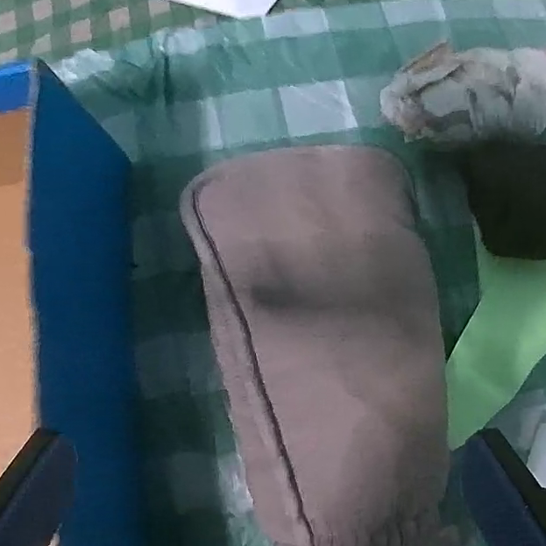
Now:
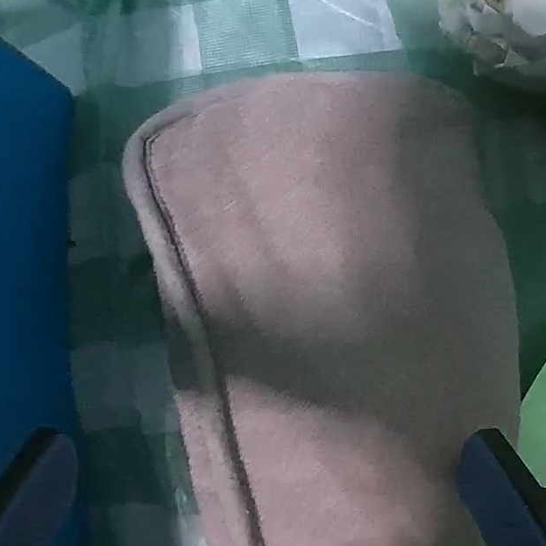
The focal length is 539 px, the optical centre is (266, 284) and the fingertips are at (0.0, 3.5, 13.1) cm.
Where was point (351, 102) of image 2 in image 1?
[324, 166]
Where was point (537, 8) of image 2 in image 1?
[440, 98]
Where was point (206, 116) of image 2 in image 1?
[230, 177]
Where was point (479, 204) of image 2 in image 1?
[409, 226]
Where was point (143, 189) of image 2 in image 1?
[195, 225]
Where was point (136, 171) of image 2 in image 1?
[189, 213]
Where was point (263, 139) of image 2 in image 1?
[268, 192]
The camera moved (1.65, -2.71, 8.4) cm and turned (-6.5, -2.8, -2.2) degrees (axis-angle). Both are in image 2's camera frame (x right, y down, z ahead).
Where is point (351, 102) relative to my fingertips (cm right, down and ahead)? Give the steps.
In image 1: (324, 166)
Lens distortion: small
Corrected for the turn = (324, 166) rotated by (6.5, 2.8, 2.2) degrees = (359, 102)
Shift in x = 359 - 351 = 8 px, too small to triangulate
Estimated depth: about 14.9 cm
Right of the camera: about 2.5 cm
Down from the camera: about -5.3 cm
From the fingertips = (right, down, depth) - fingertips = (2.5, -5.3, 14.9) - (0.0, 3.5, 13.1) = (2.5, -8.8, 1.8) cm
Between the fingers? no
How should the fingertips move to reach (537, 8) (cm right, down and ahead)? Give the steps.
In image 1: (440, 98)
Lens distortion: too large to triangulate
Estimated depth: about 11.9 cm
Right of the camera: about 7.4 cm
Down from the camera: about -7.5 cm
From the fingertips = (right, down, depth) - fingertips = (7.4, -7.5, 11.9) - (0.0, 3.5, 13.1) = (7.4, -11.0, -1.2) cm
Between the fingers? no
